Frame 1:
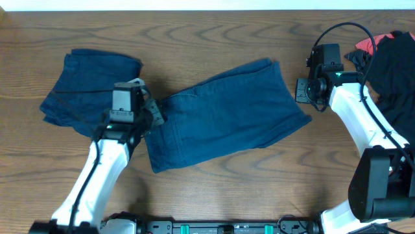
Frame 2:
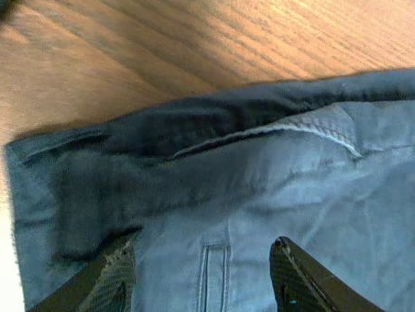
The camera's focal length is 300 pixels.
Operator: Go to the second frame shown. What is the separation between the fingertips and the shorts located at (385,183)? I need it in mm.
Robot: The shorts located at (385,183) is 235 mm away.
